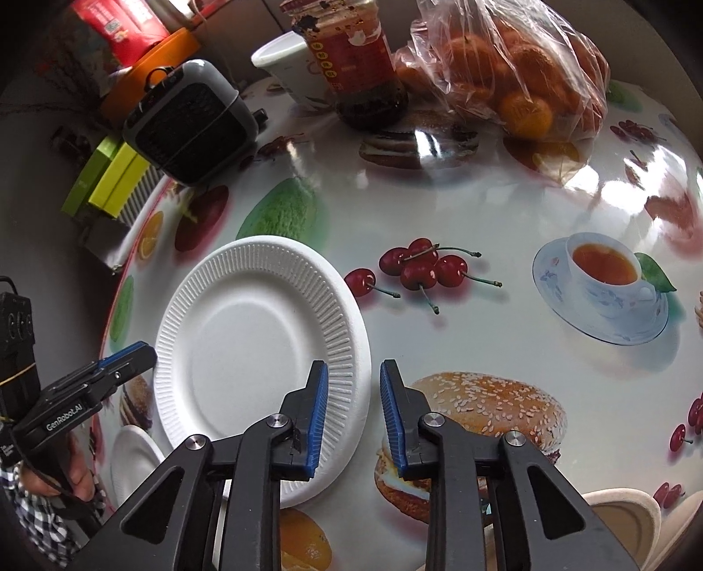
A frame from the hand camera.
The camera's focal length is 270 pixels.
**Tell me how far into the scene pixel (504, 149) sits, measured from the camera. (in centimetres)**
Somewhere near 14.9 centimetres.

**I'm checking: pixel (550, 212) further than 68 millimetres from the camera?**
yep

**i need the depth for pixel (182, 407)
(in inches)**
The camera is 6.3 inches from pixel (182, 407).

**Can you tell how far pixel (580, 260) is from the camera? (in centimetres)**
Somewhere near 11.1 centimetres.

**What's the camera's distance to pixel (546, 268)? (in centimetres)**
That's 11.9 centimetres.

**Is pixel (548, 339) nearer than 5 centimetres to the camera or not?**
nope

